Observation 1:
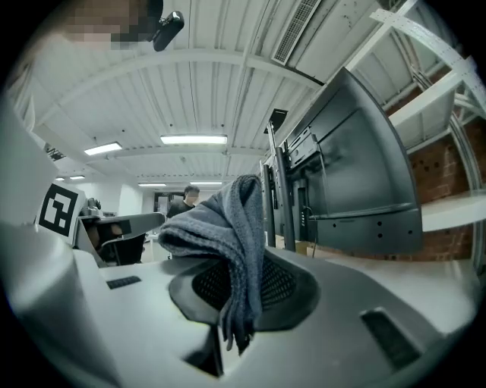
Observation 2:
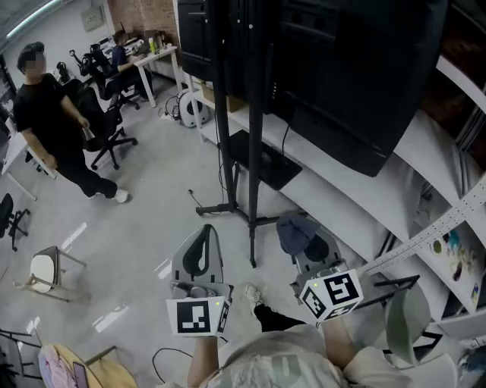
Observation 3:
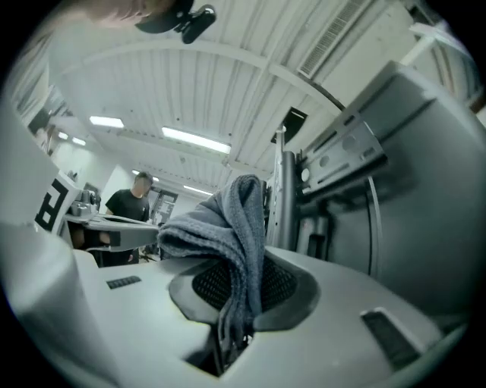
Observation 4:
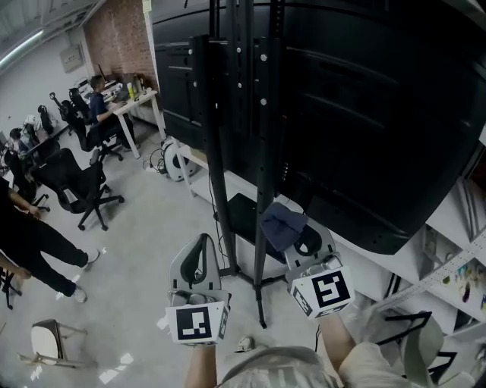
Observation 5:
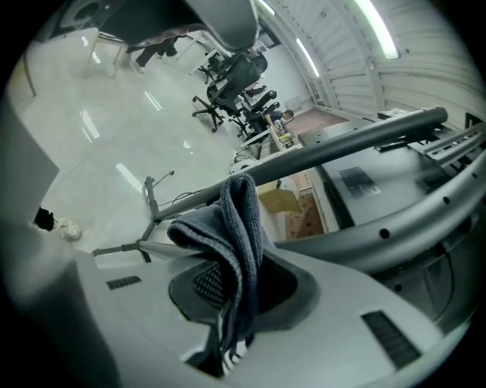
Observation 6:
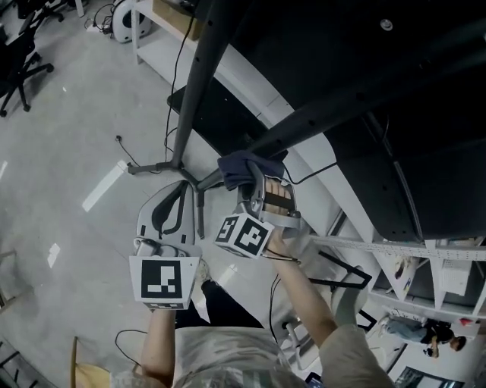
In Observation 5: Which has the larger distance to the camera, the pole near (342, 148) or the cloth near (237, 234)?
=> pole
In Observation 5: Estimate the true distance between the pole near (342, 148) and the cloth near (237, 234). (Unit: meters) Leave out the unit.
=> 0.26
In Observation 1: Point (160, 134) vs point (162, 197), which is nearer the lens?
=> point (160, 134)
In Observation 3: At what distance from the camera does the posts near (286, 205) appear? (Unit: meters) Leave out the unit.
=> 0.26
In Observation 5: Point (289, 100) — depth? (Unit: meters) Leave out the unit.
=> 3.90
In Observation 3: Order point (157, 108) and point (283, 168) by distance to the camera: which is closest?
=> point (283, 168)
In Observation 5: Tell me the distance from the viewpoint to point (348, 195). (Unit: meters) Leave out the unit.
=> 0.18
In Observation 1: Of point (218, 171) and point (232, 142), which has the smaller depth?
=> point (232, 142)
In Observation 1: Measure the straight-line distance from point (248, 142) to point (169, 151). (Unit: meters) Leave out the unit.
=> 1.92
